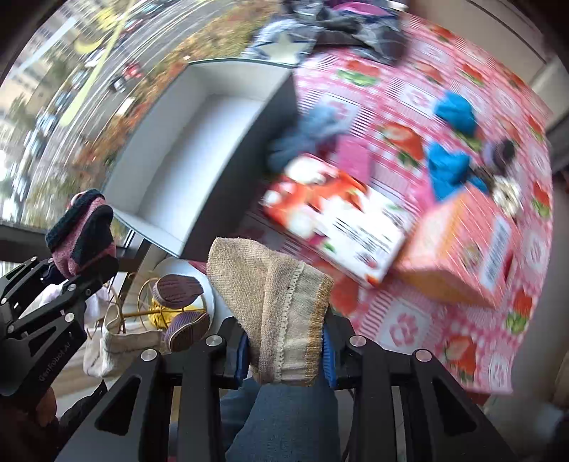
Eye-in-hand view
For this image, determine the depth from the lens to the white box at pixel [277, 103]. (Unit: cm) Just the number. 23.8
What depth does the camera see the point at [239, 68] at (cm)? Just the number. 26.0
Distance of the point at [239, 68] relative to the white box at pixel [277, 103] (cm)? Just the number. 12.0
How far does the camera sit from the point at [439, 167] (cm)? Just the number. 23.6
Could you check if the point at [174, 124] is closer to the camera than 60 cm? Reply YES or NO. YES
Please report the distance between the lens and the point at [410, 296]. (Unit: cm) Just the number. 25.8
